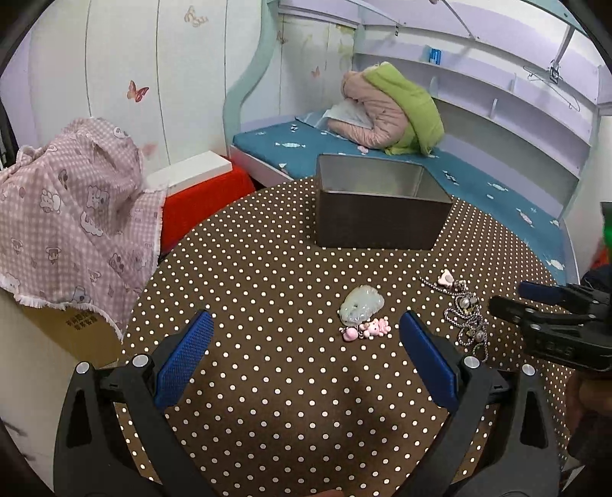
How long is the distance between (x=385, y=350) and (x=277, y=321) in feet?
0.301

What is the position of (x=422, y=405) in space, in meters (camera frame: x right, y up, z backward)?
(0.087, -0.120, -0.130)

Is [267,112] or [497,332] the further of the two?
[267,112]

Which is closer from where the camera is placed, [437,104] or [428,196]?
[428,196]

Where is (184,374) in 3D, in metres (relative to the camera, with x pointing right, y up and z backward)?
(-0.049, -0.051, -0.074)

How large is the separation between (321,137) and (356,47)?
3.413 ft

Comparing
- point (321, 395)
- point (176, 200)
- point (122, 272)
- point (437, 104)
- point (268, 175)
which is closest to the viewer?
point (321, 395)

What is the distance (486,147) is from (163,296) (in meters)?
1.801

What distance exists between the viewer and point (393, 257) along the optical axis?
24.4cm

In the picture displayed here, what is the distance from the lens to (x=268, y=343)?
170 mm

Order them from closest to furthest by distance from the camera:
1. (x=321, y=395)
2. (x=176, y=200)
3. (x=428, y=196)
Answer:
(x=321, y=395), (x=428, y=196), (x=176, y=200)

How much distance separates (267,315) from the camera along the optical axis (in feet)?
0.619

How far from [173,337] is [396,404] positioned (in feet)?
0.502

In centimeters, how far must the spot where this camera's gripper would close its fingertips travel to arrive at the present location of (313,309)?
6.8

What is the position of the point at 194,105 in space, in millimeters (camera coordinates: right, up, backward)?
(-631, 794, -1043)

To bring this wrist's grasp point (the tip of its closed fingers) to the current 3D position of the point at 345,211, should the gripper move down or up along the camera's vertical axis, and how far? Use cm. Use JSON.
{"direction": "up", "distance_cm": 6.8}

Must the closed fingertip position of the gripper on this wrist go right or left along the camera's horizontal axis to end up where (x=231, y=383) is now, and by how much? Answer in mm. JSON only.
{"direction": "left", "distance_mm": 55}

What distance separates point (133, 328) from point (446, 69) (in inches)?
70.56

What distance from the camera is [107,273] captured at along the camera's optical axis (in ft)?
1.553

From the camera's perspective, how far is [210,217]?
280 millimetres

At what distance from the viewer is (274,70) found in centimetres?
119.9

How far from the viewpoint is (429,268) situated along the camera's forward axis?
0.233m

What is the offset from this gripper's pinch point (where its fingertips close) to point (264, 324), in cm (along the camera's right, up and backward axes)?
(-3.5, -2.9, -5.3)

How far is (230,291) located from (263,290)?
0.103ft

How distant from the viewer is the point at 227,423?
12.0cm

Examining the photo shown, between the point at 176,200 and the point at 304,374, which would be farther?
the point at 176,200

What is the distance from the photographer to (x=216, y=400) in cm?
13.2
